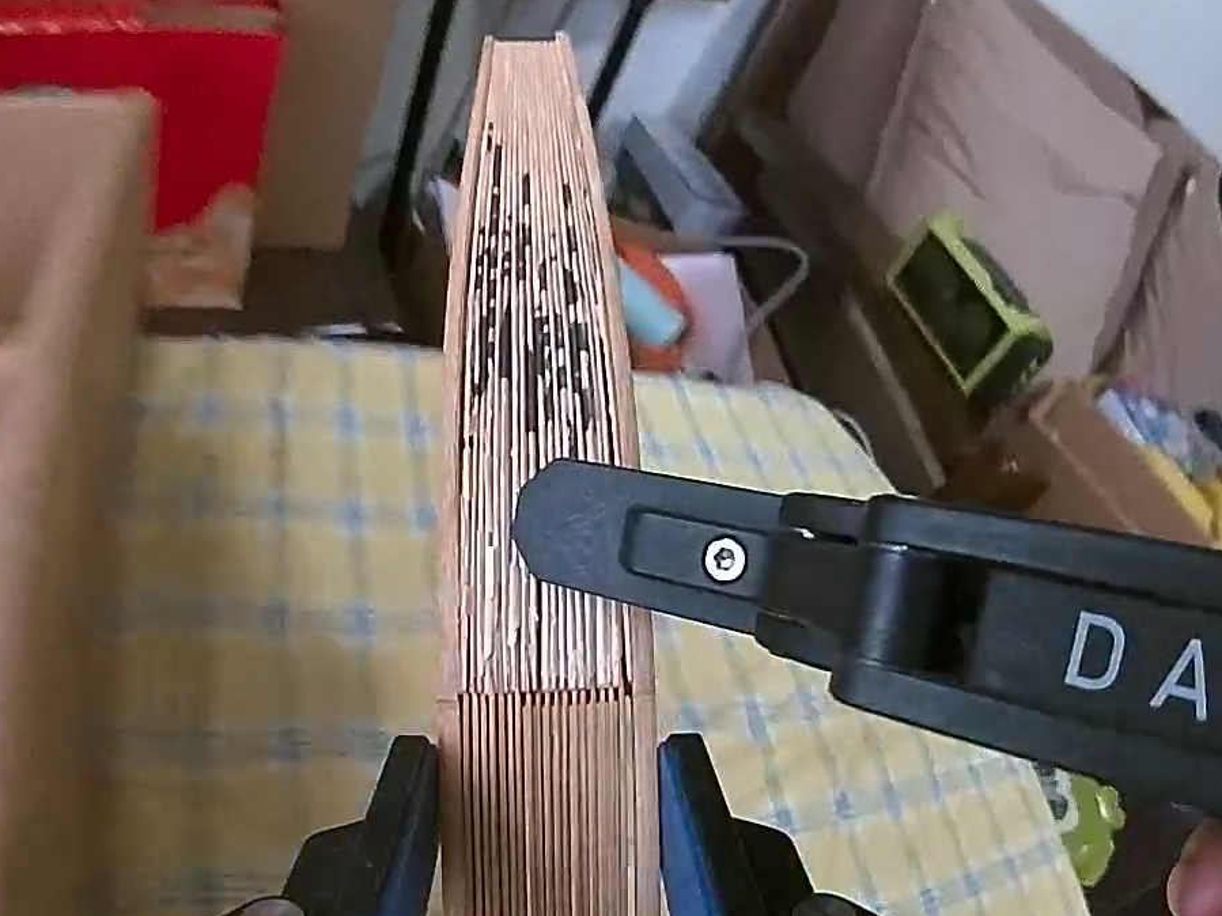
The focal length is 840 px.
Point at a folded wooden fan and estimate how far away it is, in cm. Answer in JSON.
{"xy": [538, 352], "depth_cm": 15.0}
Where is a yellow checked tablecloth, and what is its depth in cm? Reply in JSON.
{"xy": [294, 542], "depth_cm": 29.3}
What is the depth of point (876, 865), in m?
0.290
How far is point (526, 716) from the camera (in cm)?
12.0
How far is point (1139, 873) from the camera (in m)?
1.121
